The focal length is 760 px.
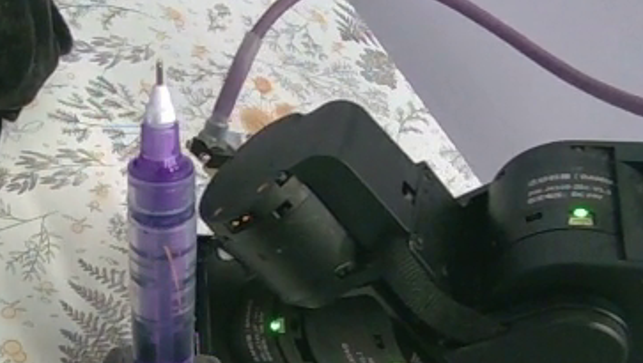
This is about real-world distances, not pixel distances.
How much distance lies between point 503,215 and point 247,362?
0.462 ft

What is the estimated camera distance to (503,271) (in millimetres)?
265

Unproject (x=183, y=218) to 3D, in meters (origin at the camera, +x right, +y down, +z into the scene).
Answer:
(-0.019, 0.005, 0.103)

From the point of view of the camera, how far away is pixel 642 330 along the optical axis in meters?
0.263

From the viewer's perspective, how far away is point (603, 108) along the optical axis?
0.829 metres

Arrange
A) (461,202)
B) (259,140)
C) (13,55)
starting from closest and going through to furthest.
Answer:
(259,140) < (461,202) < (13,55)

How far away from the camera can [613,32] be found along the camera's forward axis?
816mm

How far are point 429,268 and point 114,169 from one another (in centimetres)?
35.0

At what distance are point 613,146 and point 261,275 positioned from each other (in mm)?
133

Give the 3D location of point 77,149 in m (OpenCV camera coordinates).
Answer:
(-0.183, -0.025, 0.557)

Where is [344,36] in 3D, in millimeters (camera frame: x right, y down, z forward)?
(20, -156, 876)

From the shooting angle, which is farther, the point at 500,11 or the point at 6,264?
the point at 500,11

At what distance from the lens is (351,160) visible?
266 millimetres

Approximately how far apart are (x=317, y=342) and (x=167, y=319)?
0.217 m

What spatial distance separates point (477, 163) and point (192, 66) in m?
0.379

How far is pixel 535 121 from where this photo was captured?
874mm

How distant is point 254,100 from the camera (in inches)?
28.15

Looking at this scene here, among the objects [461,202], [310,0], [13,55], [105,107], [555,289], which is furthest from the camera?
[310,0]

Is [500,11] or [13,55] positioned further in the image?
[500,11]

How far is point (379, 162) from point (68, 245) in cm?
29.4

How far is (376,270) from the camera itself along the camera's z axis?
0.917ft

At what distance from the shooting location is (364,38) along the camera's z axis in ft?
2.935
